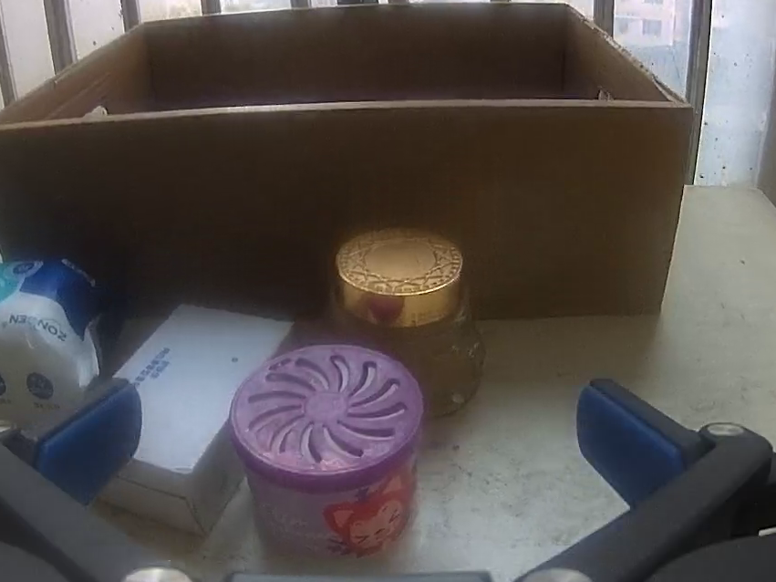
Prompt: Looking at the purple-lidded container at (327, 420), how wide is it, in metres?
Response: 0.064 m

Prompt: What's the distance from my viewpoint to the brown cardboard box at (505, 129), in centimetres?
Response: Maybe 32.3 cm.

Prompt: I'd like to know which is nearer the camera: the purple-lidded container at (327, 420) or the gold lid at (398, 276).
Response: The purple-lidded container is nearer.

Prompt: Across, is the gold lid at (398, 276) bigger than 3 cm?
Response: yes

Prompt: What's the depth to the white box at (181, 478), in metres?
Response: Close to 0.235 m.

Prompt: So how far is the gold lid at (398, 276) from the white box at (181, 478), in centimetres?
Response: roughly 12.4 cm

